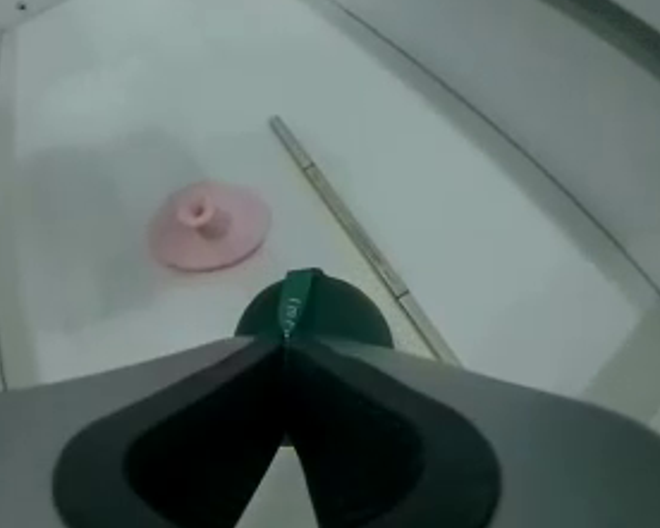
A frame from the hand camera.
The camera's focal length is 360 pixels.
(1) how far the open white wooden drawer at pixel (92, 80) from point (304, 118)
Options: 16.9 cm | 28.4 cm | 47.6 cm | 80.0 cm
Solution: 16.9 cm
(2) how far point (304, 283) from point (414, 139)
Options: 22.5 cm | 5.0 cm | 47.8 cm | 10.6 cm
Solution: 10.6 cm
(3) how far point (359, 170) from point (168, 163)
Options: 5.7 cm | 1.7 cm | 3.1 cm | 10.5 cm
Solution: 10.5 cm
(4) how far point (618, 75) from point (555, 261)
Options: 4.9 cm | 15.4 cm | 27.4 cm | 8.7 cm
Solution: 8.7 cm
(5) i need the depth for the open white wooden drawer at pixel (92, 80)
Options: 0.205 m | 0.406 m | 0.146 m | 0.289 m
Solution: 0.205 m
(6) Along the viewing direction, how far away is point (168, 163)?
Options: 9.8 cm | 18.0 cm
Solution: 18.0 cm
